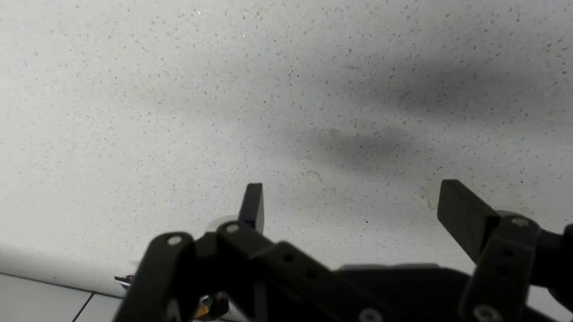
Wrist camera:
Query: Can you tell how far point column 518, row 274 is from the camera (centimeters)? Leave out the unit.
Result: 8.6
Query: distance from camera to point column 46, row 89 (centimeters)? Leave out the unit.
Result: 37.7
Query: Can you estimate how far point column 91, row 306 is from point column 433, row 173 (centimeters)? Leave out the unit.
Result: 57.7
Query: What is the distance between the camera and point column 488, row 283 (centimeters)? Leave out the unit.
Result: 8.1
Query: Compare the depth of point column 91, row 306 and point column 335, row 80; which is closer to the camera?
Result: point column 335, row 80
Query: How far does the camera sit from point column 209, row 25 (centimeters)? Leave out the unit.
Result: 31.5
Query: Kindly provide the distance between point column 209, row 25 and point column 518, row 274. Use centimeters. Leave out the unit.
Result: 31.1
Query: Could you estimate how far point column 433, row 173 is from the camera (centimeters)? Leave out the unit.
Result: 36.0
